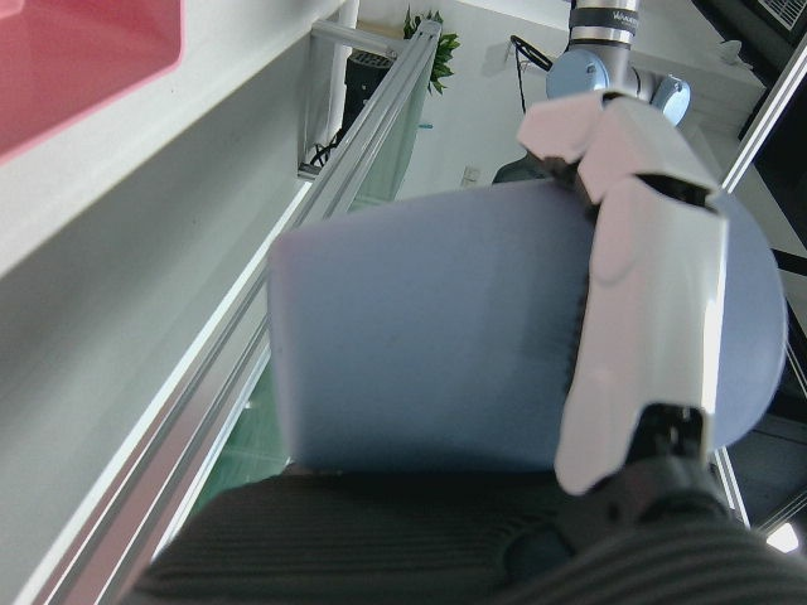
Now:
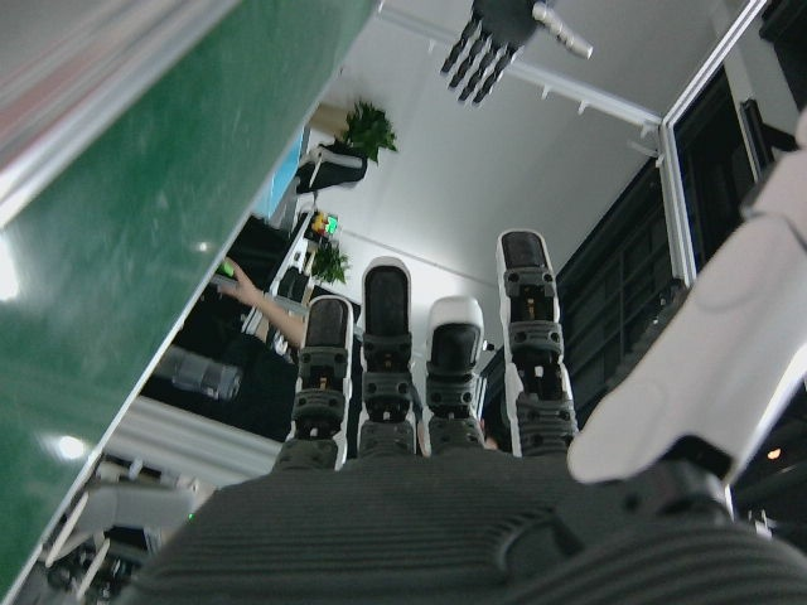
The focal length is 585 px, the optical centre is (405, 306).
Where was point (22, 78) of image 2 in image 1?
[85, 548]
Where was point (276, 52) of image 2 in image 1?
hidden
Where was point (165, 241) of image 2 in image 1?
hidden
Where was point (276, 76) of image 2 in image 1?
hidden
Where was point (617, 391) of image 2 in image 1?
on the gripper
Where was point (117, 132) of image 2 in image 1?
hidden
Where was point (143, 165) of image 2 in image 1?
hidden
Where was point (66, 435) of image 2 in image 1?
out of view
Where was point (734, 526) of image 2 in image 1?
on the gripper
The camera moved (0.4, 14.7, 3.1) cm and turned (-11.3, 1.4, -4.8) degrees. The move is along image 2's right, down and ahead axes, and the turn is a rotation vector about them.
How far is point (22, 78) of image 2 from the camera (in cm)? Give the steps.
Match in image 1: (85, 548)
Lens distortion: small
With the camera's turn undone = (85, 548) rotated by (11.3, -1.4, 4.8) degrees = (71, 398)
Parallax in y = 398 - 78 = 320 px
Pixels from centre = 398 - 306 = 92 px
Depth = (focal length × move down - pixels from centre × move ahead) / parallax = (585 × 14.7 - 92 × 3.1) / 320 = (8599.5 - 285.2) / 320 = 8314.3 / 320 = 26.0 cm
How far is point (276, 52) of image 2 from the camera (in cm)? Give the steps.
Match in image 1: hidden, so can't triangulate
Depth by eye ≈ 50.4 cm
